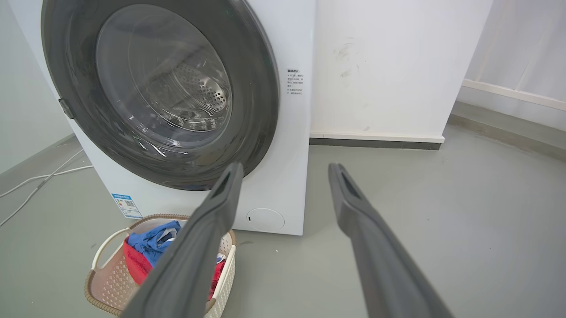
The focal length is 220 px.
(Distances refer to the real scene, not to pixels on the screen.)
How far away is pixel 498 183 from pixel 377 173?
48.6 cm

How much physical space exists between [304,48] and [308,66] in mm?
31

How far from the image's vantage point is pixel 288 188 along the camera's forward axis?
0.559 metres

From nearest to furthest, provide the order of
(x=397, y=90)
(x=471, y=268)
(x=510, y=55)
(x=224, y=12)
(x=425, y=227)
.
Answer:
(x=224, y=12), (x=471, y=268), (x=425, y=227), (x=397, y=90), (x=510, y=55)

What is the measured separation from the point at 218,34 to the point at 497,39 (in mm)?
1551

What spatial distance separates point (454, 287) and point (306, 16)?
2.421 feet

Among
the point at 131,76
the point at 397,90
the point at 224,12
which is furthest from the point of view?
the point at 397,90

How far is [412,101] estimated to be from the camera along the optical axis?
0.971 m

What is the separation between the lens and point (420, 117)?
1007 millimetres

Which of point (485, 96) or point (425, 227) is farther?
point (485, 96)

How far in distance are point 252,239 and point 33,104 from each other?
4.048 ft

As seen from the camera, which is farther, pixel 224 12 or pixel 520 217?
pixel 520 217

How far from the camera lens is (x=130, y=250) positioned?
50.4 cm

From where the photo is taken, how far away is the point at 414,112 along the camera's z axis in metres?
0.997

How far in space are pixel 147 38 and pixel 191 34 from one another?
0.349ft

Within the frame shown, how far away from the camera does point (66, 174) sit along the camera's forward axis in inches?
39.98

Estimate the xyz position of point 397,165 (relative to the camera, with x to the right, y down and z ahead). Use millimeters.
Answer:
(533, 43, 988)

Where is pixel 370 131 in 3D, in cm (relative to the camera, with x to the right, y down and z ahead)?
(44.4, -12.4, 107.4)

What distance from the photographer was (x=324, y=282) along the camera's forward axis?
583mm

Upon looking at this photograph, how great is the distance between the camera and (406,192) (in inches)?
33.43

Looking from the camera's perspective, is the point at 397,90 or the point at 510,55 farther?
the point at 510,55

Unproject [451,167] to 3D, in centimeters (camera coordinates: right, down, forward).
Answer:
(77.0, 5.1, 96.3)

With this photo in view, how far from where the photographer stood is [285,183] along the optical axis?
55.0 centimetres
